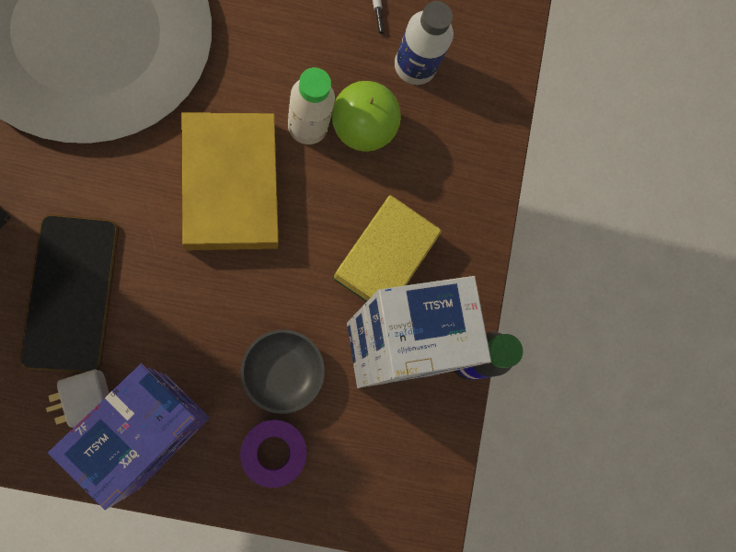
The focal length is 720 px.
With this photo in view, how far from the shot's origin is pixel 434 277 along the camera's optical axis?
772mm

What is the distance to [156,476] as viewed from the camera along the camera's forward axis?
69.3 cm

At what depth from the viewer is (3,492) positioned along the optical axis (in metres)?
1.238

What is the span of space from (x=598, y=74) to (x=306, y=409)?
1162 mm

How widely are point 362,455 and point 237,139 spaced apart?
34.6 cm

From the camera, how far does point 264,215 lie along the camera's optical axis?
2.387 feet

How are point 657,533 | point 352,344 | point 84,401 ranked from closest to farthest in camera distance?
point 84,401 → point 352,344 → point 657,533

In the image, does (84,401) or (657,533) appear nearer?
(84,401)

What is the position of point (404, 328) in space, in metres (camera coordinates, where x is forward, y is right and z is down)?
(0.545, 0.028, 0.040)

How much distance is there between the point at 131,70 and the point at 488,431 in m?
0.942

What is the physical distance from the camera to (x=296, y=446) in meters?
0.699

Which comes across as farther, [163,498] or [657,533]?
[657,533]

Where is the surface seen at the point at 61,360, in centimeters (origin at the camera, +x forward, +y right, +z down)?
(69.2, -29.5, 8.1)

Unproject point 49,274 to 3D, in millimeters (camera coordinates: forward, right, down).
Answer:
(706, -313, -1)

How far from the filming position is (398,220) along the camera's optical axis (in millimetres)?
744

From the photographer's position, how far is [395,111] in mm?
739

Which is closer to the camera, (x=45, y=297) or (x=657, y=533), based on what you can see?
(x=45, y=297)

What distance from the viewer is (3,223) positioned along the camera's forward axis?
0.711 meters

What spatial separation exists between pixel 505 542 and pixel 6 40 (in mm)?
1146

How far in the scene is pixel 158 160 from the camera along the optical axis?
0.751 m

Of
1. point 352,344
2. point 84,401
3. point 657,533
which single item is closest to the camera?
point 84,401

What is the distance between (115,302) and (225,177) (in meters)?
0.167

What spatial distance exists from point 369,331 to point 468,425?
7.82 inches
